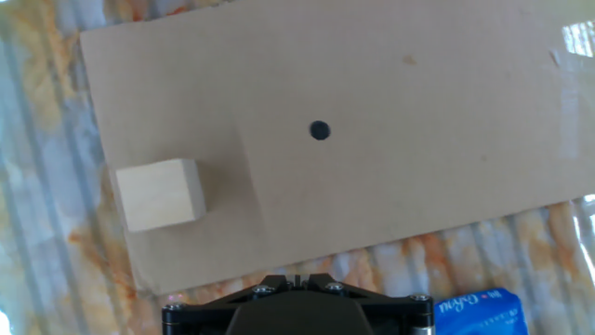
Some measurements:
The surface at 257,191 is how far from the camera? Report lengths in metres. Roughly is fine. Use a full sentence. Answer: The distance between the lens and the surface at 257,191 is 0.45m.
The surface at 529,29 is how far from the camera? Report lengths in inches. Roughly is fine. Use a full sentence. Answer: The surface at 529,29 sits 18in from the camera.
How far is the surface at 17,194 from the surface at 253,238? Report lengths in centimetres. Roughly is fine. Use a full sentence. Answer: The surface at 17,194 and the surface at 253,238 sit about 26cm from each other.
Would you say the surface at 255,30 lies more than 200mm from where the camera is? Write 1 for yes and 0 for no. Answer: 1
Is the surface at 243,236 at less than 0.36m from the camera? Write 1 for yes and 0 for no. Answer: 0
